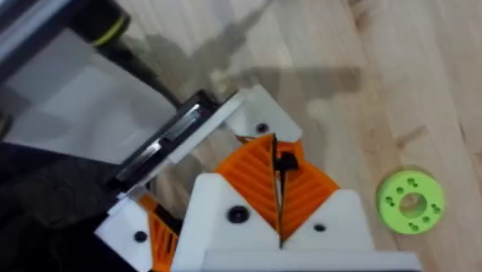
Edge to edge, the green disc at (x=410, y=192) spans 9.0 cm.
